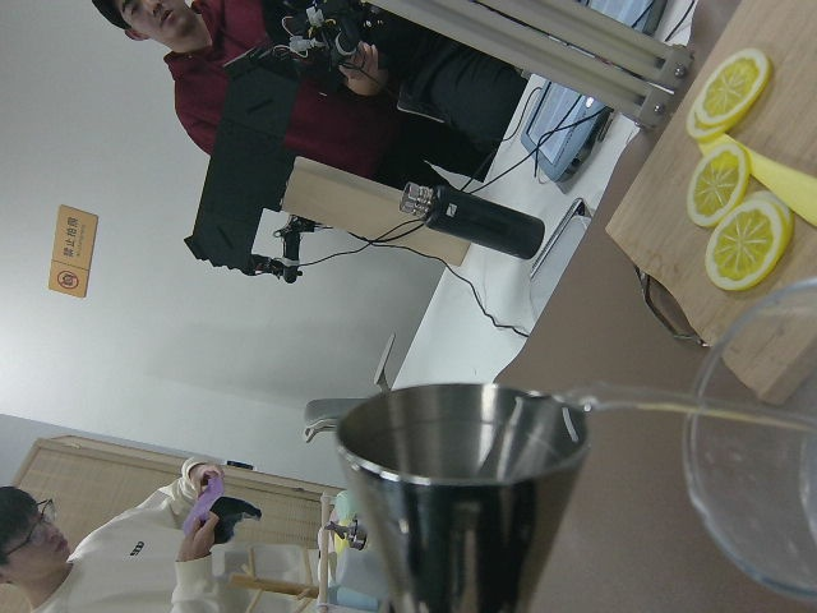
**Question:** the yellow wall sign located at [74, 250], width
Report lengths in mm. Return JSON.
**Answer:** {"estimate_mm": 159}

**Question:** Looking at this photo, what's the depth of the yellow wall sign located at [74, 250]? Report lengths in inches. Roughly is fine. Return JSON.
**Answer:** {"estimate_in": 99}

